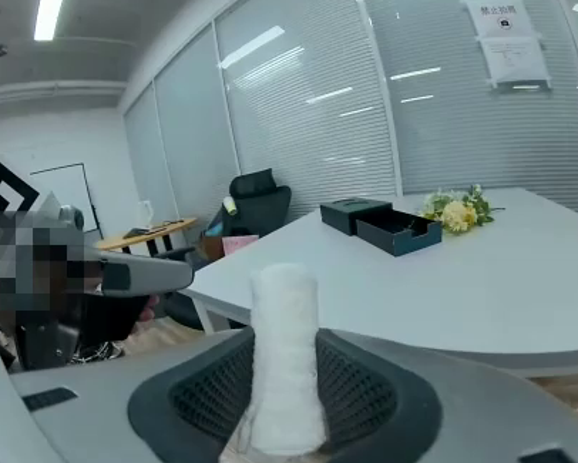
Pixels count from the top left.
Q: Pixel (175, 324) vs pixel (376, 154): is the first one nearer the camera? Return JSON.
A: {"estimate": false}
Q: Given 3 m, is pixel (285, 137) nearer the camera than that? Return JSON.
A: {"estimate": true}
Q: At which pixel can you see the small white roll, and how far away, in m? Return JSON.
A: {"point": [286, 356], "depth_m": 0.10}
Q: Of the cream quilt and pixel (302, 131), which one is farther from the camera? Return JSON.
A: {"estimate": null}
